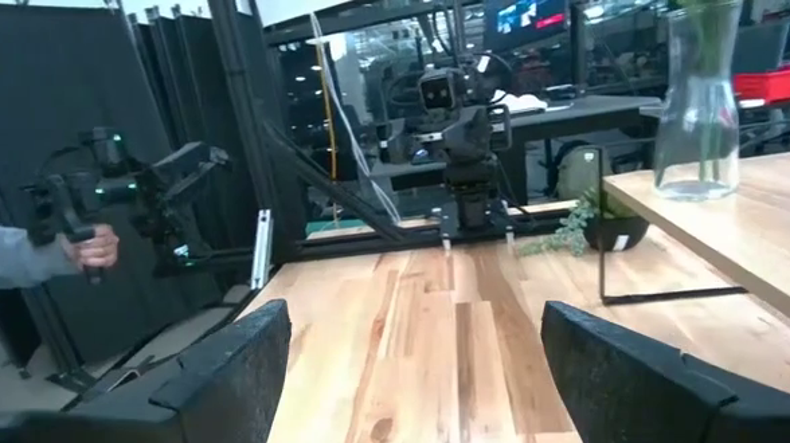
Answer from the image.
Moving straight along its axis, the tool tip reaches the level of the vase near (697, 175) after 0.245 m.
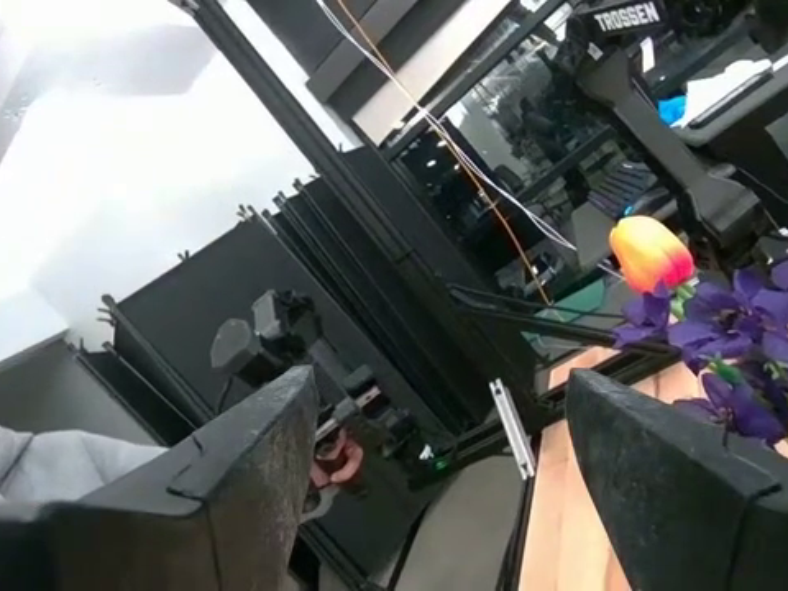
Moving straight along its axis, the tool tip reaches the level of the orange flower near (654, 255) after 0.156 m.
